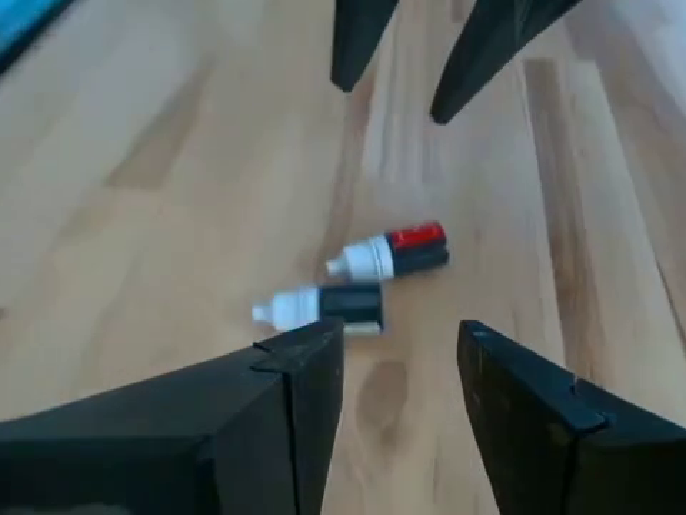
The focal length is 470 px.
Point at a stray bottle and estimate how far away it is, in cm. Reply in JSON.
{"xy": [400, 252], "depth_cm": 17.8}
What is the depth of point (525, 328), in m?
0.18
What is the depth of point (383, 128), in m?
0.25
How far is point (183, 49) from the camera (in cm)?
29.7
